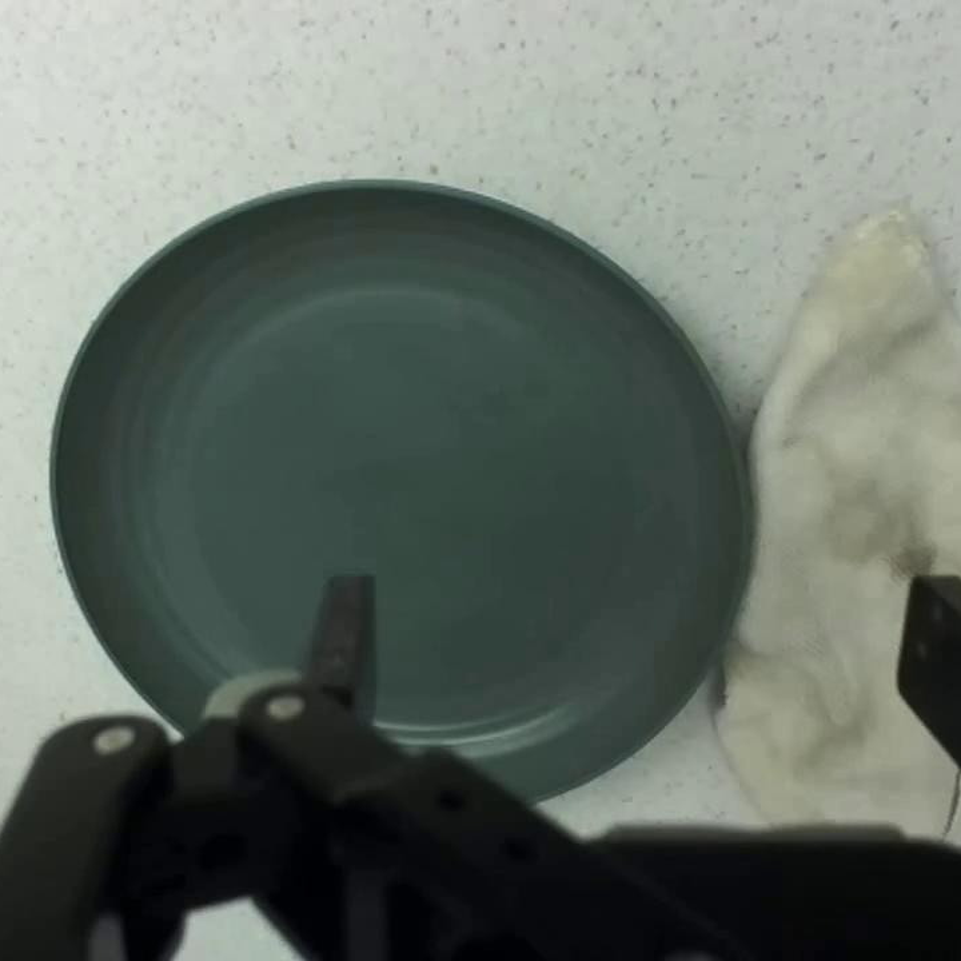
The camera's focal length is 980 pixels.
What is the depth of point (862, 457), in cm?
34.1
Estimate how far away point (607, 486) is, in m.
0.364
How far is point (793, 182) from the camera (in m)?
0.319
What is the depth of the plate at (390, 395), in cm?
35.6
